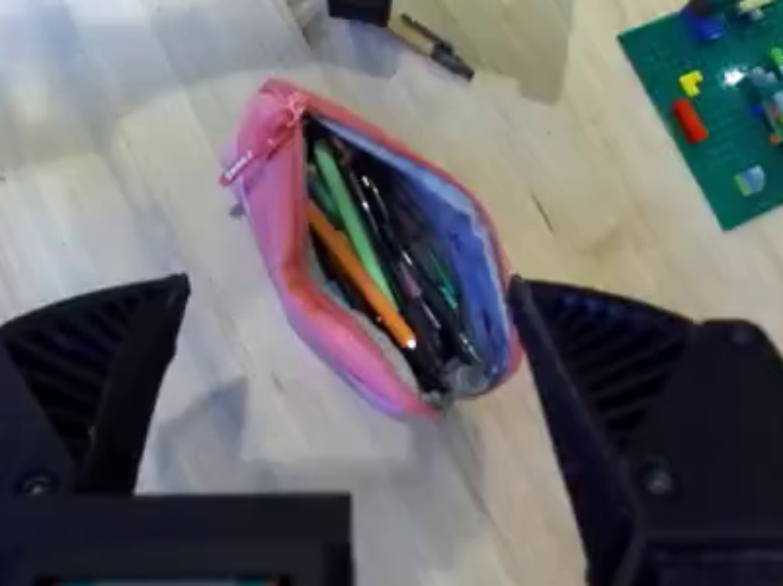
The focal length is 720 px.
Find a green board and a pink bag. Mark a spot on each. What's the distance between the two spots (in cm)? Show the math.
Green board: at (670, 53), depth ≈ 52.6 cm
Pink bag: at (262, 161), depth ≈ 39.9 cm
Offset across the image ≈ 30.0 cm
Depth offset = 52.6 - 39.9 = 12.7 cm
Total distance = √(offset across the image² + depth offset²) = √(30.0² + 12.7²) = 32.6 cm
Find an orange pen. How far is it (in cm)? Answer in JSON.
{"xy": [336, 245], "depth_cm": 42.2}
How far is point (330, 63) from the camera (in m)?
0.496
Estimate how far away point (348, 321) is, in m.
0.379
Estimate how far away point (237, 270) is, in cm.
45.6
